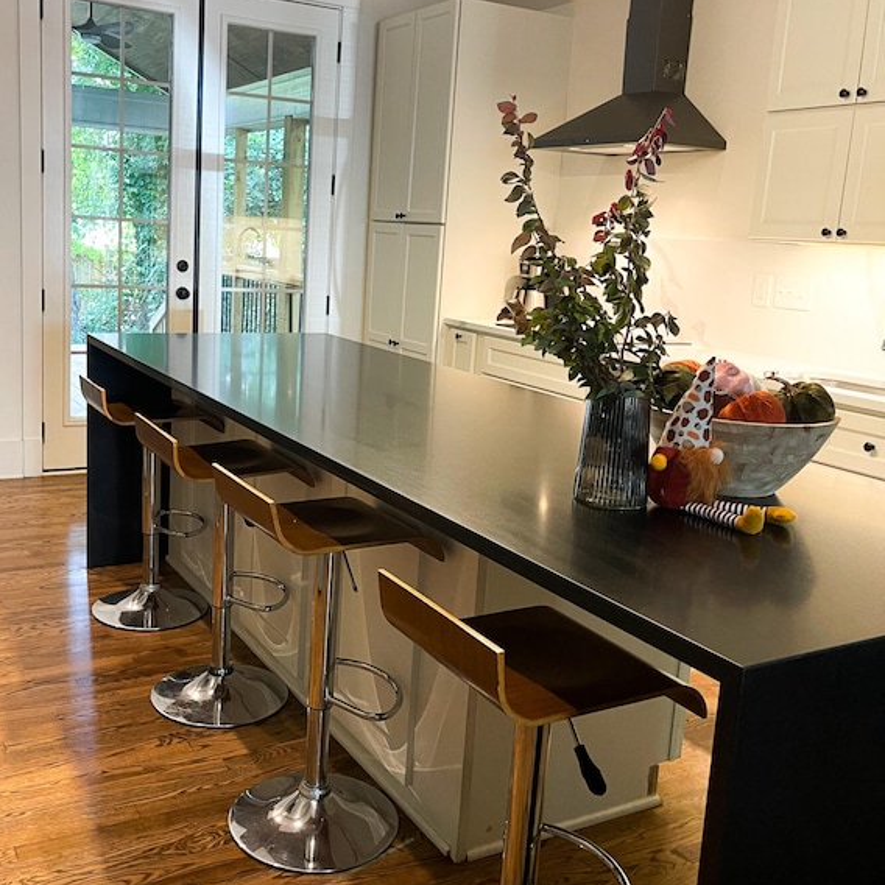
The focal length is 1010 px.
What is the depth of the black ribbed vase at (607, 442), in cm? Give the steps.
Edge pixels: (618, 388), (609, 512)
True size ≈ 20.0 cm
Size in the image = √((618 - 609)² + (512 - 388)²) = 124 px
Distance = focal length · true size / size in the image = 1010 · 20.0 / 124 = 162.9 cm
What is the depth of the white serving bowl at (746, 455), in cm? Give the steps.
Edge pixels: (651, 417), (838, 426)
True size ≈ 30.1 cm
Size in the image = √((838 - 651)² + (426 - 417)²) = 187 px
Distance = focal length · true size / size in the image = 1010 · 30.1 / 187 = 162.6 cm
